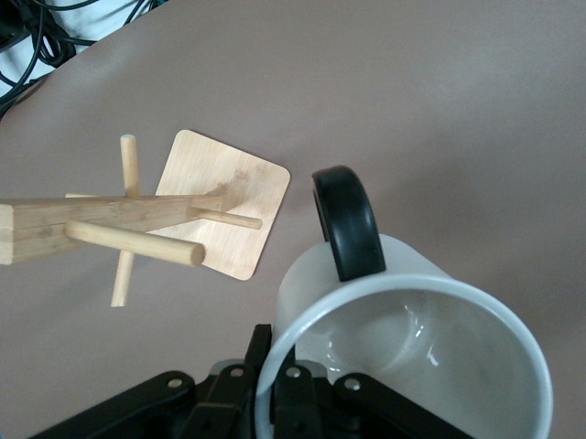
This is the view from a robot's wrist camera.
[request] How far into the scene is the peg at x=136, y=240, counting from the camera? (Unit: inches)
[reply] About 6.2 in from the camera.
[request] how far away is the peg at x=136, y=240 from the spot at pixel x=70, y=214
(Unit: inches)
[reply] Close to 1.9 in.
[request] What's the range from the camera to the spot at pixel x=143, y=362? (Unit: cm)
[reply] I'd estimate 50.9 cm.
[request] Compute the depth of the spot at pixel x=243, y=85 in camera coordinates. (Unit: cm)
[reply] The spot at pixel x=243, y=85 sits about 46.7 cm away.
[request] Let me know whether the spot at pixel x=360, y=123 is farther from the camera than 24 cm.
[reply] yes
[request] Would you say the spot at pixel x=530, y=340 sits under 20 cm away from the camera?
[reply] yes
